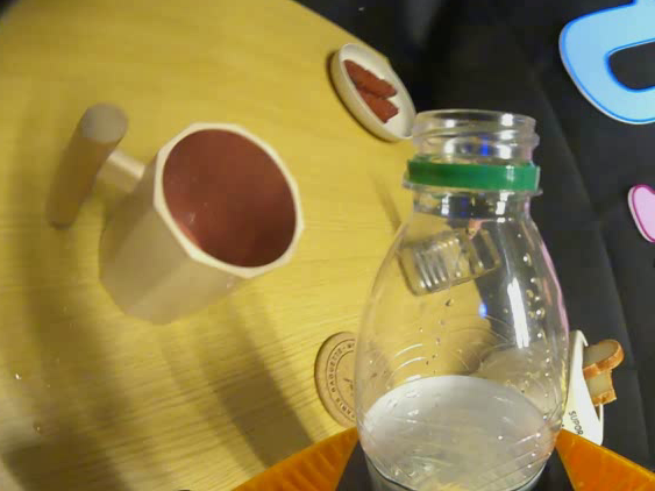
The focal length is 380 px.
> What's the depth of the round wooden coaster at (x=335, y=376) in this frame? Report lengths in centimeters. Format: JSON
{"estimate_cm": 26.2}
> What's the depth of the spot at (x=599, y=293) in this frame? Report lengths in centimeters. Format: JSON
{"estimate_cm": 51.6}
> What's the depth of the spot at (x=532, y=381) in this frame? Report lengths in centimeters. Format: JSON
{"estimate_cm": 7.9}
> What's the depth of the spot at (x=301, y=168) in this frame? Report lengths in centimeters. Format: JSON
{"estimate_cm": 40.1}
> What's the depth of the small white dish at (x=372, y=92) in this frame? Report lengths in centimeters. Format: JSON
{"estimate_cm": 60.0}
